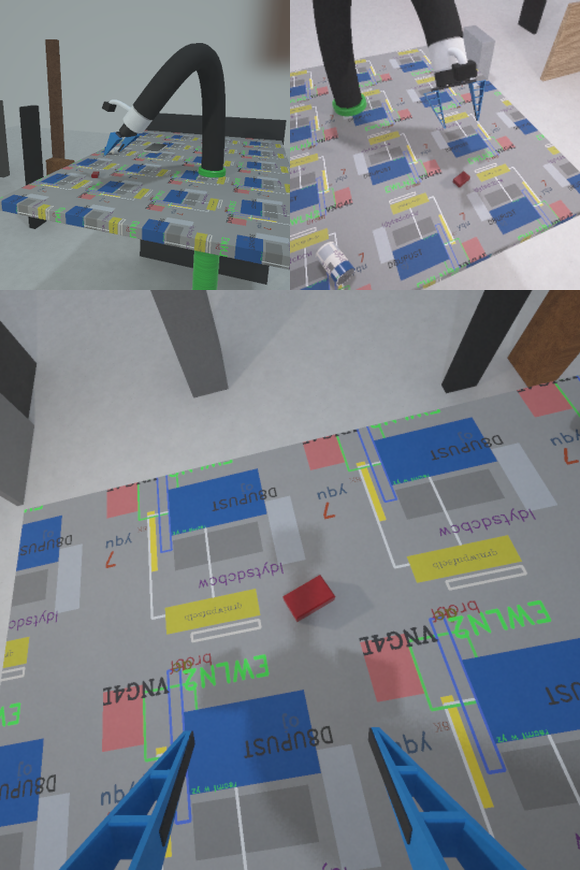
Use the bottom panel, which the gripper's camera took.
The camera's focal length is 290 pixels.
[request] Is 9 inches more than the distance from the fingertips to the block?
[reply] Yes.
